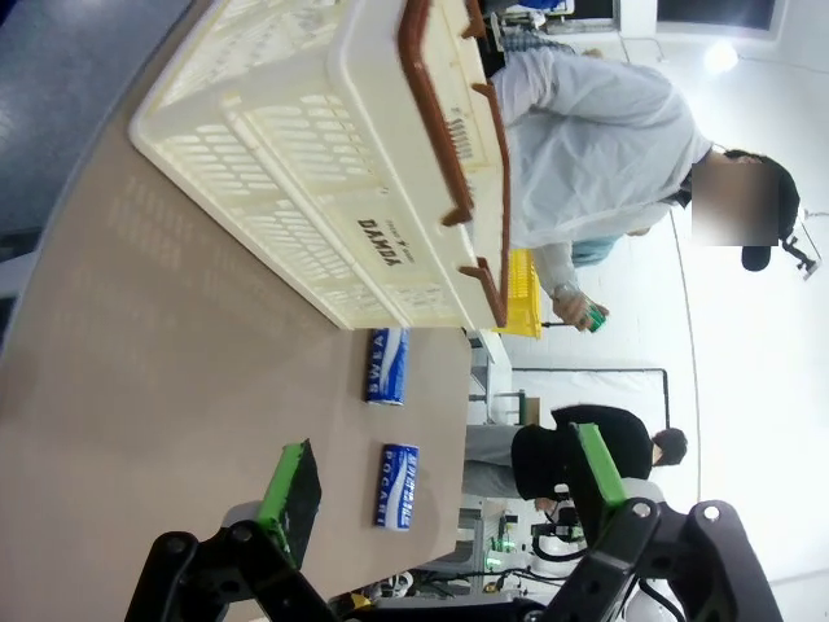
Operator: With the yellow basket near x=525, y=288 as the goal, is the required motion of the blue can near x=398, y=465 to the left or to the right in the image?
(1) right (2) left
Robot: 1
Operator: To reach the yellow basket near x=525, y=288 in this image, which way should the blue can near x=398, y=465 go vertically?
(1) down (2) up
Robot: 2
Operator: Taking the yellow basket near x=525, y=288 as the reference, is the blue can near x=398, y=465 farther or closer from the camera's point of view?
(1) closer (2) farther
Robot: 1
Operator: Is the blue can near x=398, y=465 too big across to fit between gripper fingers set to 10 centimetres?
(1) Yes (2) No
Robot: 2
